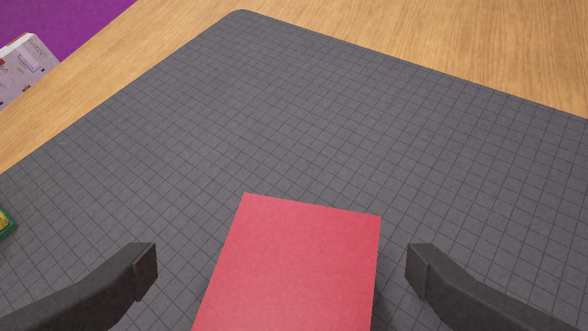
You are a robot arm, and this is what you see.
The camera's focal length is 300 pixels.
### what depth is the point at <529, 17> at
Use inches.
10.8 inches.

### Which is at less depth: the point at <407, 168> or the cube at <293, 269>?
The cube at <293, 269>.

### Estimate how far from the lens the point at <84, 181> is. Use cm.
21.7 centimeters.

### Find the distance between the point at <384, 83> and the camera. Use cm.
24.3 centimeters.

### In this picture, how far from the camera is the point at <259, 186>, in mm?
199 millimeters.

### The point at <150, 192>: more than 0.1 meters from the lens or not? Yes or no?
Yes.

